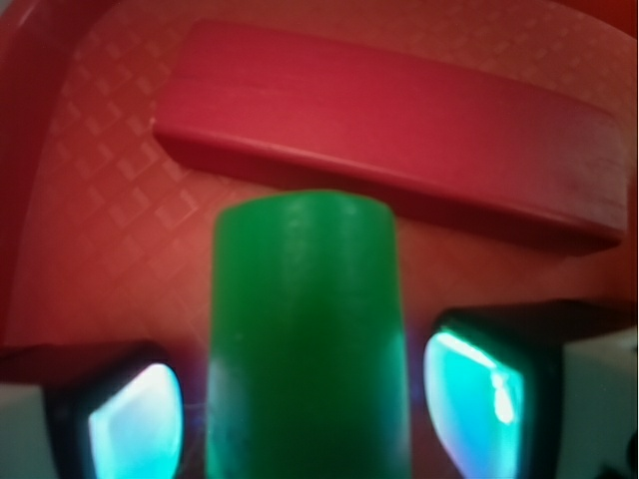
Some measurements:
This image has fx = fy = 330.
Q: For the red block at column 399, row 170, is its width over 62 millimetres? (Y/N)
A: N
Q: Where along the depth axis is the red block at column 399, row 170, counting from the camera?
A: 59 millimetres
